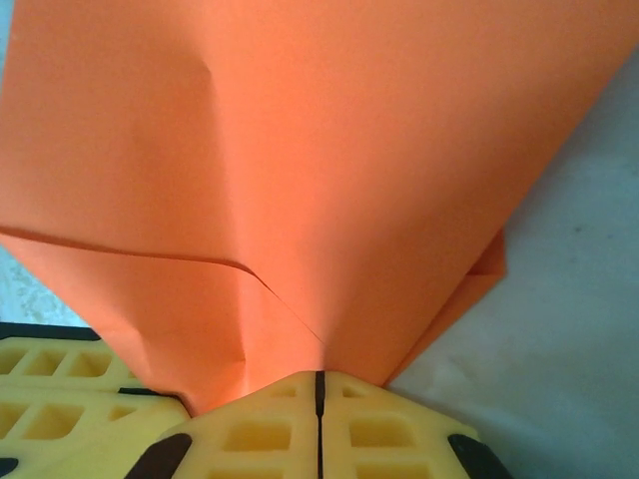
The camera depth at the surface at x=174, y=350 is 9.3 cm.
The surface at x=514, y=290 lies at a distance from the surface at x=109, y=380 of about 10.4 cm.
Measured from the camera, the surface at x=23, y=28 is 6.4 cm away.
Between the surface at x=109, y=380 and the surface at x=298, y=457, the one more in the foreground is the surface at x=298, y=457.
The z-distance from the camera to the surface at x=102, y=431 is 9.3 cm.
The camera is separated from the surface at x=514, y=290 by 6.1 cm.
Measured from the camera, the surface at x=456, y=250 is 6.2 cm away.
The vector from the surface at x=174, y=350 to the surface at x=102, y=431 has a length of 2.6 cm.
